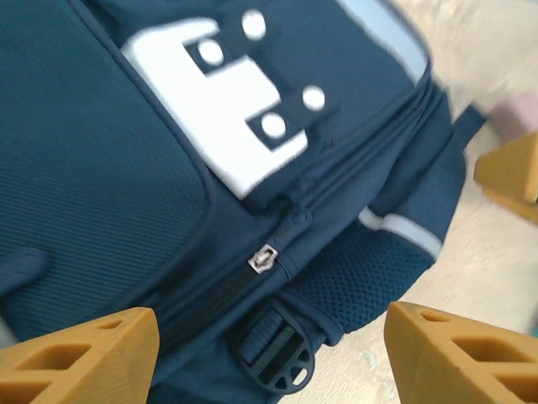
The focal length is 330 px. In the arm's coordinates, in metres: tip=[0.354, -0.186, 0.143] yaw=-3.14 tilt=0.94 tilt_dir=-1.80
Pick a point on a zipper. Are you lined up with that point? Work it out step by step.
Zipper: pixel (215, 300)
Going straight down, the gripper lands at: (224, 332)
Gap right in the image ≈ -0.006 m
Gap up in the image ≈ 0.014 m
Image right, in the arm's axes = (cos(yaw), sin(yaw)) = (cos(-3.14), sin(-3.14)) = (-1.000, -0.002)
Image up, in the arm's axes = (-sin(yaw), cos(yaw)) = (0.002, -1.000)
Move = gap right × image right + gap up × image up = -0.006 × (-1.000, -0.002) + 0.014 × (0.002, -1.000) = (0.006, -0.014) m
Target = tip + move = (0.354, -0.186) + (0.006, -0.014) = (0.360, -0.200) m
Distance to move = √(0.006² + (-0.014)²) = 0.015 m
Lined up (within 0.02 m)? 0.015 < 0.02, so yes
